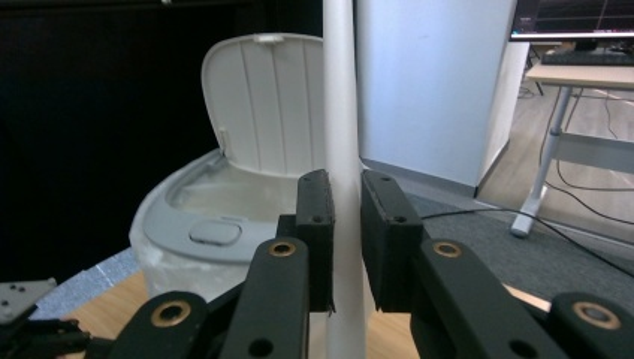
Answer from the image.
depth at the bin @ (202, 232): 247 millimetres.
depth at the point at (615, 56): 1269 millimetres.
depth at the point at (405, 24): 1610 millimetres.
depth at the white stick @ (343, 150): 102 millimetres.
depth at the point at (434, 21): 1532 millimetres.
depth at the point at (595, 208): 1630 millimetres.
